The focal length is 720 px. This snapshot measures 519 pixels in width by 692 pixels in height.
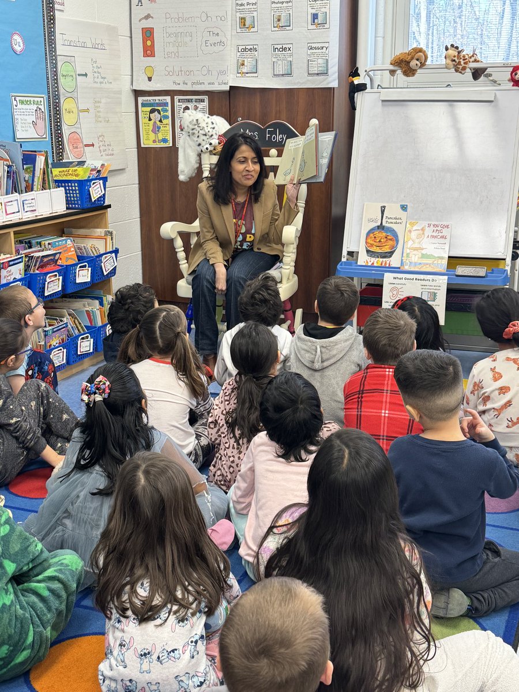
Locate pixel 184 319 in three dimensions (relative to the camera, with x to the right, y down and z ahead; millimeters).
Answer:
(-256, -91, 2439)

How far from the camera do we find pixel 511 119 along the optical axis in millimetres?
3424

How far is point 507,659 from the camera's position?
4.45 feet

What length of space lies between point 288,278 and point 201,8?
1729mm

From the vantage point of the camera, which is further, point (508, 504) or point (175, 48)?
point (175, 48)

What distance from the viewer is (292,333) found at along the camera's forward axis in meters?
3.86

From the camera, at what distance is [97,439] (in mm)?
1804

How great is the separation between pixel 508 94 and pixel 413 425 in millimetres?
2113

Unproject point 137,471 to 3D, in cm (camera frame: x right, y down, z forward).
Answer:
(-23, 24, 135)

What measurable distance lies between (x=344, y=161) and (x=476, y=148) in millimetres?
986

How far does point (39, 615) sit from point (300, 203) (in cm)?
258

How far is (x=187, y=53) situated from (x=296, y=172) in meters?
1.21

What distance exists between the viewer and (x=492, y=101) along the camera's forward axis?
3.44 metres

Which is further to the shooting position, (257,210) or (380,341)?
(257,210)

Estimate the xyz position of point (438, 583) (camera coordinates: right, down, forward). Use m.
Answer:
(0.43, 0.57, 1.72)

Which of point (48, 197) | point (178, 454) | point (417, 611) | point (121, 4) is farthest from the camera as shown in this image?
point (121, 4)

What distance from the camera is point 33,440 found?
7.96 feet

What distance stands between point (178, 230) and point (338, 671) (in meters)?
2.91

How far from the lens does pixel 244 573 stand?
77.7 inches

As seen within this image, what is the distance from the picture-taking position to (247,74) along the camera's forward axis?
4078 mm

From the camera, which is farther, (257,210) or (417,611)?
(257,210)

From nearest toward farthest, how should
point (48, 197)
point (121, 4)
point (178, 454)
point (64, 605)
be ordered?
point (64, 605) → point (178, 454) → point (48, 197) → point (121, 4)

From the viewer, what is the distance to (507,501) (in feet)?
7.68
